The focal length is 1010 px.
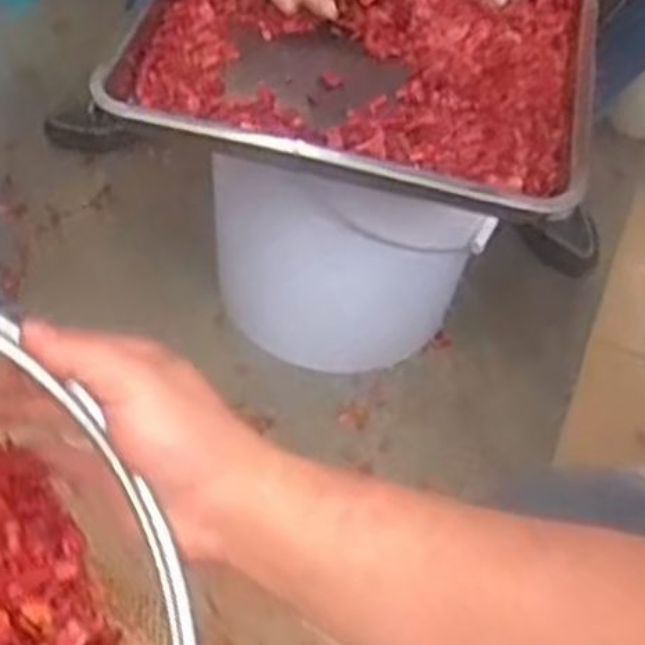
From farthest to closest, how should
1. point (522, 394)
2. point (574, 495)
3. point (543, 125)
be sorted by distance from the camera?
1. point (522, 394)
2. point (543, 125)
3. point (574, 495)

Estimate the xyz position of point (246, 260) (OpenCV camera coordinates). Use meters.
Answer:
(-0.083, -0.068, 1.091)

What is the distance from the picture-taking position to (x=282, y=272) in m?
1.065

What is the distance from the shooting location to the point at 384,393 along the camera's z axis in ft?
3.708

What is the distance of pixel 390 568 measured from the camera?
15.92 inches

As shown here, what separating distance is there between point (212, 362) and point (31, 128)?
476 millimetres

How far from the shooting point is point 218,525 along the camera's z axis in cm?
42.7

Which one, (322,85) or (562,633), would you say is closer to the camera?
(562,633)

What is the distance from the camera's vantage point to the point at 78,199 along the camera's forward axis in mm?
1267

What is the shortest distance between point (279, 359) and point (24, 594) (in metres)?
0.712

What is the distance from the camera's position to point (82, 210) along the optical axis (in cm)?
125.5

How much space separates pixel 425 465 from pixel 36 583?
0.673m

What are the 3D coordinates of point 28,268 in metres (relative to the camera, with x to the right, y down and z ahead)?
(-0.353, -0.064, 1.190)

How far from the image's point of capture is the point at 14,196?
49.75 inches

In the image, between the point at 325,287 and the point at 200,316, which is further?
the point at 200,316

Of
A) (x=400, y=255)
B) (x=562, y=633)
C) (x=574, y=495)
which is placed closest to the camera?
(x=562, y=633)

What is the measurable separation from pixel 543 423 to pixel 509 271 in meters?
0.232

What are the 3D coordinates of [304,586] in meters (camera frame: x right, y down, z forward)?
(-0.008, 0.106, 0.417)

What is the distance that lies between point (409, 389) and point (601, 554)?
2.445ft

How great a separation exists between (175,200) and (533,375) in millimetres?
475

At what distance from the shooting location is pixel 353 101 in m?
0.828

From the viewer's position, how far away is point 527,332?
4.169 ft

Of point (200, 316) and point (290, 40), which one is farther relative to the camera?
point (200, 316)
